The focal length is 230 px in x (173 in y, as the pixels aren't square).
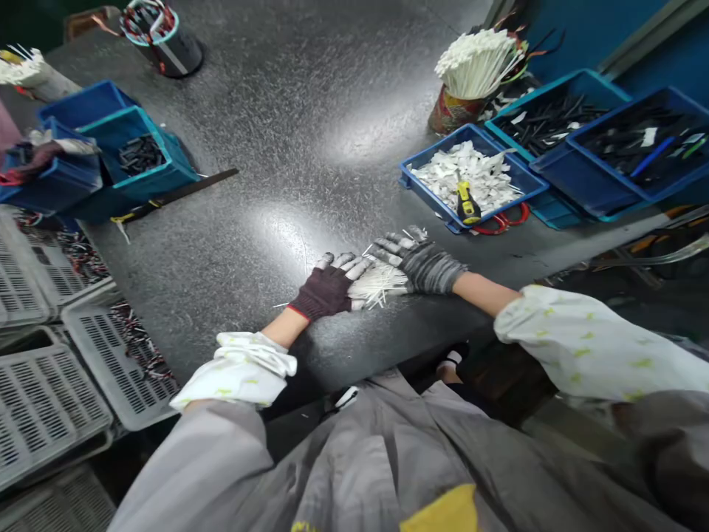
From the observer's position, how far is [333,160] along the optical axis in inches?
19.31

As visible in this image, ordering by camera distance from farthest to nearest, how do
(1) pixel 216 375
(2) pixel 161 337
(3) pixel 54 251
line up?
(3) pixel 54 251
(2) pixel 161 337
(1) pixel 216 375

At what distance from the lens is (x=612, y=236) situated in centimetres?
48.9

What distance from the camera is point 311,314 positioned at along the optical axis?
1.286ft

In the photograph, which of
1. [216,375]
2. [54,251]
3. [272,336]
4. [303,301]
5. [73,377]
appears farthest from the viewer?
[54,251]

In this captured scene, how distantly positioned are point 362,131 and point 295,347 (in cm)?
60.7

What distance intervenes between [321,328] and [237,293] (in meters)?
0.196

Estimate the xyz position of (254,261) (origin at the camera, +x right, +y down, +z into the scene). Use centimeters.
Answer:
(-21.0, -1.1, 47.1)

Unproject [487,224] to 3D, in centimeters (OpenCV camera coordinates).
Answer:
(25.2, -10.6, 47.6)

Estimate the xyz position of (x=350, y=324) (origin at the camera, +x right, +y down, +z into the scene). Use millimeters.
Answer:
(-11, 148, 449)

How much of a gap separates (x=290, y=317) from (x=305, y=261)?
0.154 m

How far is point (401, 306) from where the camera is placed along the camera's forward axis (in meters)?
0.455

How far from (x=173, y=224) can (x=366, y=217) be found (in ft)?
1.391

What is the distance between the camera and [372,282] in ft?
1.476

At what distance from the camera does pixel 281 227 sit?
480 millimetres

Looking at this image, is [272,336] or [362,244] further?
[362,244]

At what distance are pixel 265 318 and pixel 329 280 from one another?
0.179m

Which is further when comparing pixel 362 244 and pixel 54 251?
pixel 54 251

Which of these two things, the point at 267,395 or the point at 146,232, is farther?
the point at 146,232

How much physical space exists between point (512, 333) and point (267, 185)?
538mm

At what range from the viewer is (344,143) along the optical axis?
0.497m

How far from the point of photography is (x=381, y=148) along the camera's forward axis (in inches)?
19.51

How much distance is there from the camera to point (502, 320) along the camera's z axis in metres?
0.314
